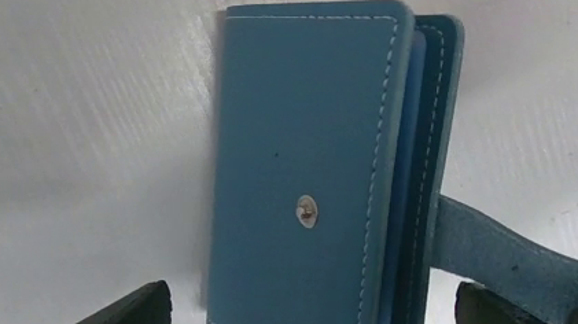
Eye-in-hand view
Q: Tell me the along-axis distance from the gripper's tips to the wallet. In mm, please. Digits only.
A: 7
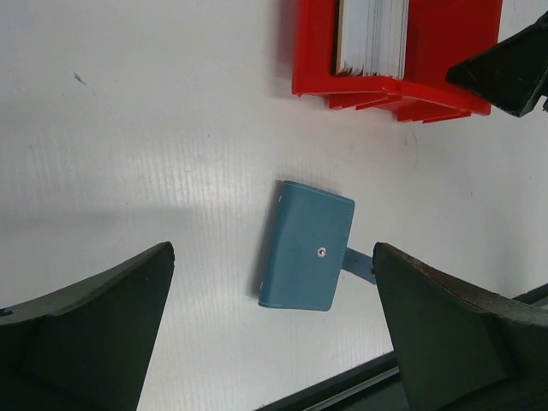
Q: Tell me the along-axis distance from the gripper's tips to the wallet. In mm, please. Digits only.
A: 73
